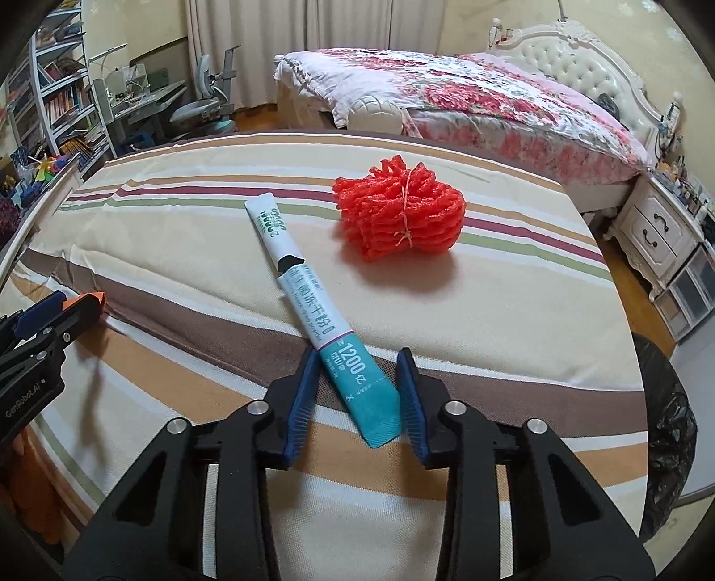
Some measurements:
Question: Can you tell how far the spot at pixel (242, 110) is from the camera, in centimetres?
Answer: Maybe 213 centimetres.

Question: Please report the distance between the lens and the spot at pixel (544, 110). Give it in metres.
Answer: Close to 0.56 metres.

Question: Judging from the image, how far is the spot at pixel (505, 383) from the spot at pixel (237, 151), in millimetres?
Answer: The distance is about 335 millimetres.

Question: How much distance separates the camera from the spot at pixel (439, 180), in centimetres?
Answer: Maybe 23 centimetres.

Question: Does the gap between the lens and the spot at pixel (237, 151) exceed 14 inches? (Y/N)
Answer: N

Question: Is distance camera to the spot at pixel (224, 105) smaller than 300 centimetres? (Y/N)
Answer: Y

